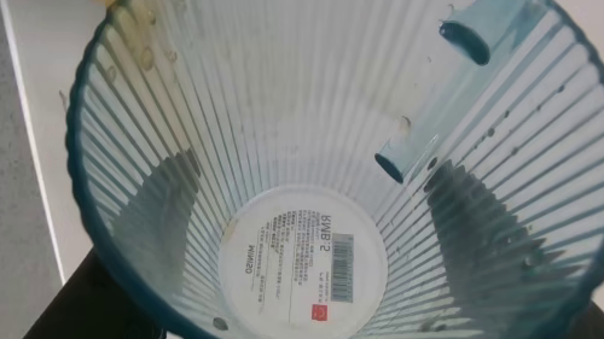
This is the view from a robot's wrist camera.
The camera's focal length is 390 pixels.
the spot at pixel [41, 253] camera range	42 cm
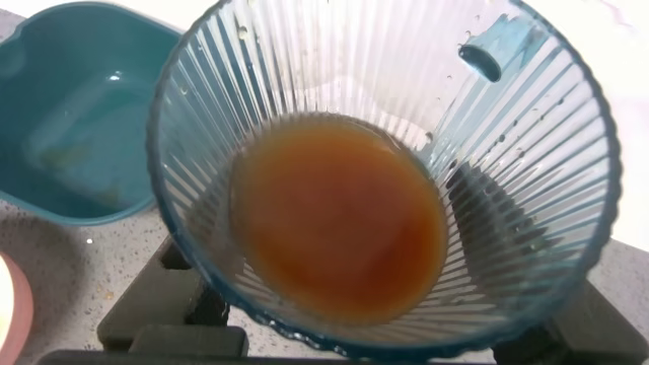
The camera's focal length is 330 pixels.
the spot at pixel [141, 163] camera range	36 cm
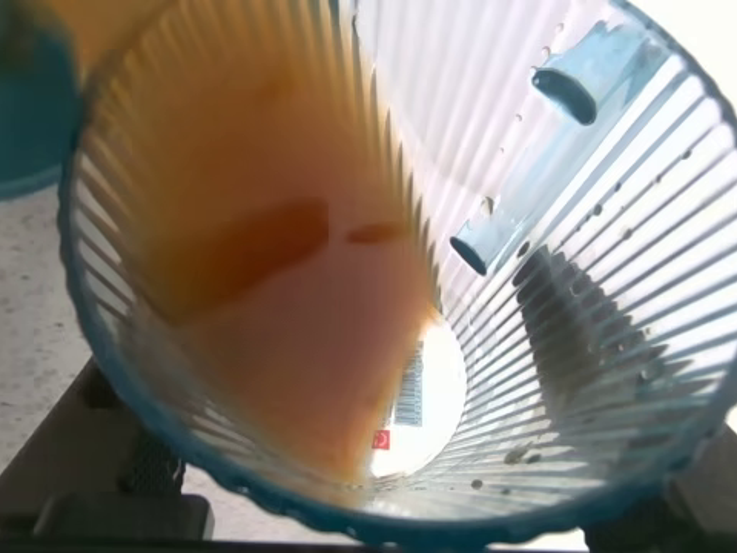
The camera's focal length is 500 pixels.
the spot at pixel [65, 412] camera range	7 cm
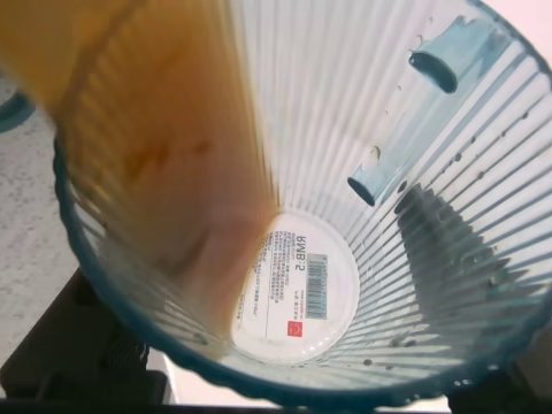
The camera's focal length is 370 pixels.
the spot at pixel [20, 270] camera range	28 cm
